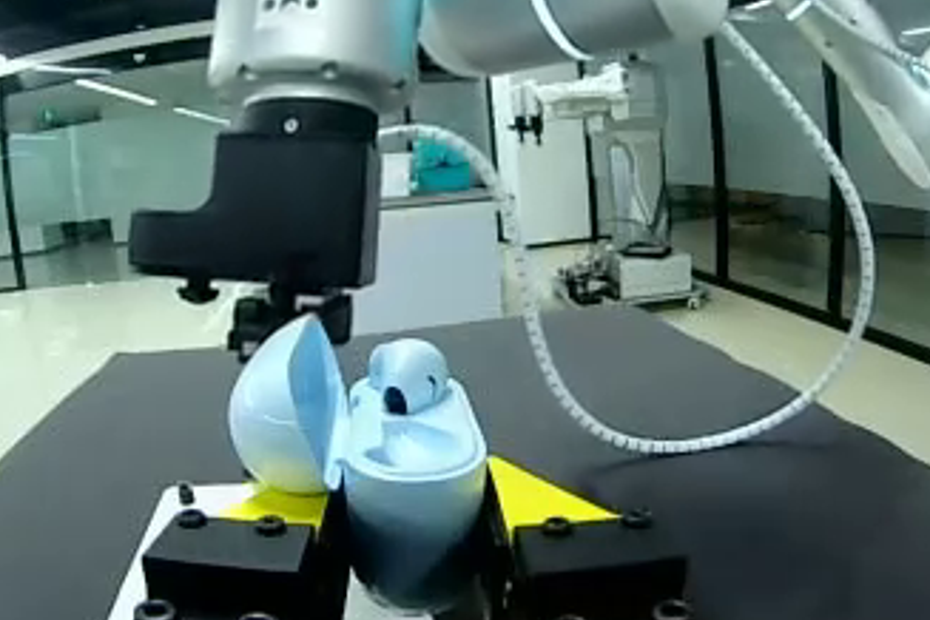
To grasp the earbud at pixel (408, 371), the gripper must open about 15 mm.
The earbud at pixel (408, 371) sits 108 mm from the camera.
